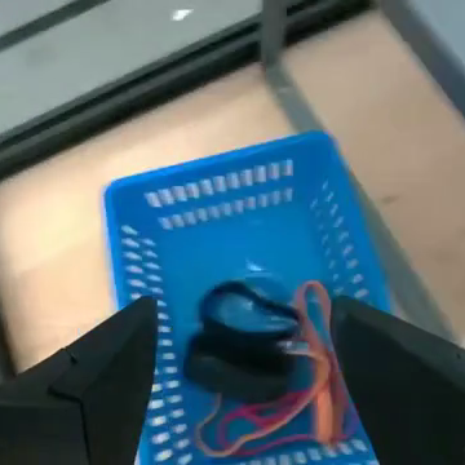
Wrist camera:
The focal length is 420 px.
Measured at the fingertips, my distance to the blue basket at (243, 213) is 13cm.
